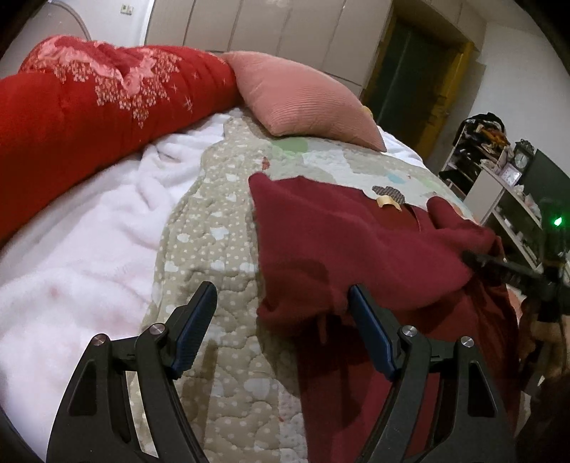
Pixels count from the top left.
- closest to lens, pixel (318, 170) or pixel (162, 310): Pixel (162, 310)
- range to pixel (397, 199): 0.354 meters
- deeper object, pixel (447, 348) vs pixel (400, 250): Pixel (400, 250)
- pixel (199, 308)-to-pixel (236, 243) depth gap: 0.100 meters
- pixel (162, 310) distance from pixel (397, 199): 0.384 meters
